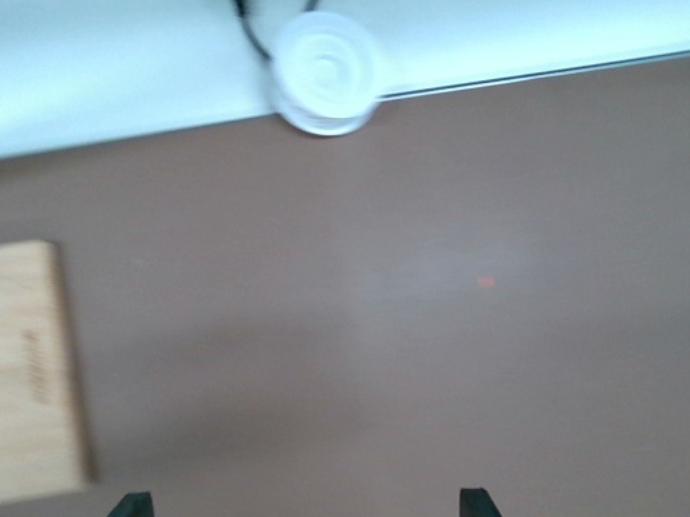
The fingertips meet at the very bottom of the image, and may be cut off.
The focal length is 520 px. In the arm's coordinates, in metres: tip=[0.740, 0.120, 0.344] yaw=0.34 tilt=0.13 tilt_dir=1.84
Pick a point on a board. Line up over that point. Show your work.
Board: pixel (27, 449)
Spot straight below the gripper: (325, 378)
Offset right in the image ≈ -0.281 m
Offset up in the image ≈ -0.061 m
Image right, in the arm's axes = (cos(yaw), sin(yaw)) = (cos(0.34), sin(0.34)) = (0.943, 0.333)
Image up, in the arm's axes = (-sin(yaw), cos(yaw)) = (-0.333, 0.943)
Move = offset right · image right + offset up · image up = -0.281 · (0.943, 0.333) + (-0.061) · (-0.333, 0.943) = (-0.245, -0.151) m
New position = tip + move = (0.740, 0.120) + (-0.245, -0.151) = (0.495, -0.031) m
Length of the move = √((-0.245)² + (-0.151)²) = 0.288 m
Lined up before moving (within 0.02 m)? 0.288 ≥ 0.02, so no
